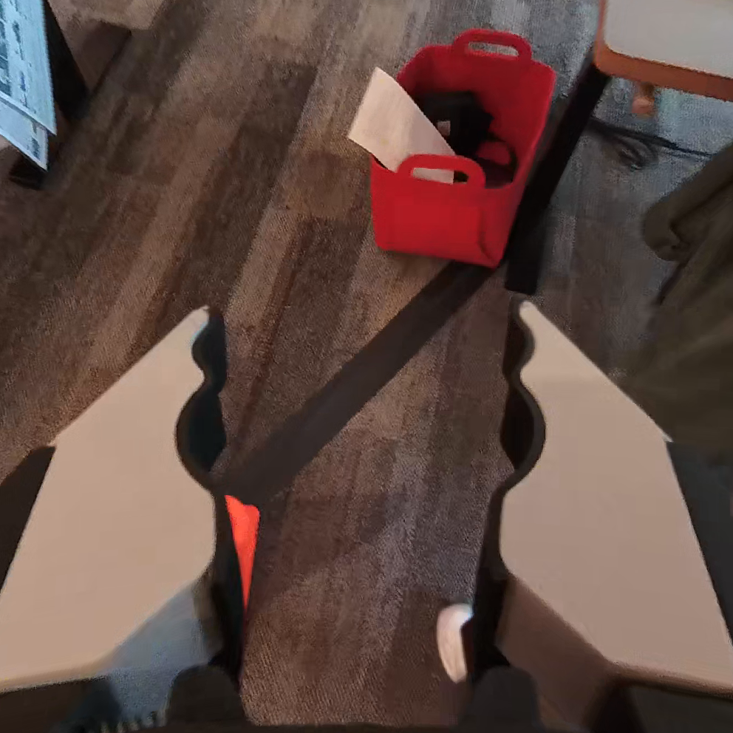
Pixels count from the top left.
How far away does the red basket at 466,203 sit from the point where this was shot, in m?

I'd say 1.223 m.

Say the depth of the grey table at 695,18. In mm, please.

753 mm.

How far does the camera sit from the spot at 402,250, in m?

Close to 1.378 m.

